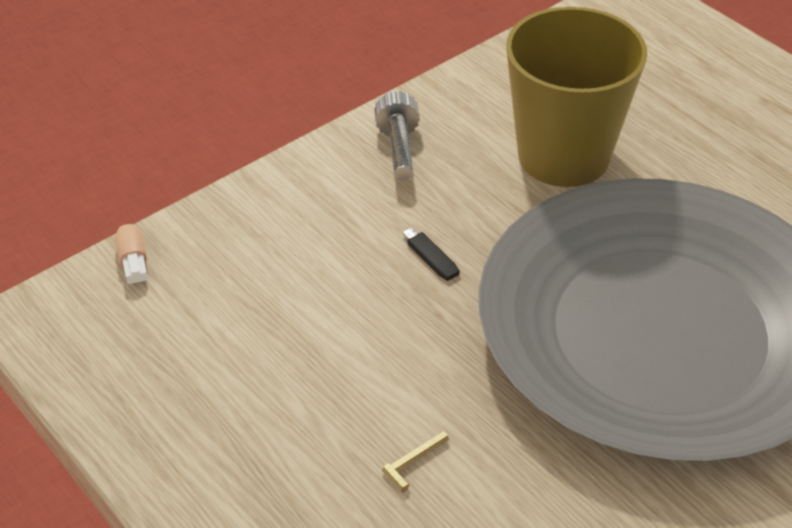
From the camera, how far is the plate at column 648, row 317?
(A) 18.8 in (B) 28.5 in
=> B
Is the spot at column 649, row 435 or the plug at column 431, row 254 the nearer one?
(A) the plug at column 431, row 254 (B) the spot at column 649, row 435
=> B
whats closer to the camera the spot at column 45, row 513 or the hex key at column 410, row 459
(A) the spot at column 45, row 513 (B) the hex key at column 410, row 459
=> B
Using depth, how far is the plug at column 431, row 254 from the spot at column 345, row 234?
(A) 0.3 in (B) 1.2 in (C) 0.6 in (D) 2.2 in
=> D
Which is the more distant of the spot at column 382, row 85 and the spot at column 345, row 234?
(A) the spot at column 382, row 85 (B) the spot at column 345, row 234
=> A
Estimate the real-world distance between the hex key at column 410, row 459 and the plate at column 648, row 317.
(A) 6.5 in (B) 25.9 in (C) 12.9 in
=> A
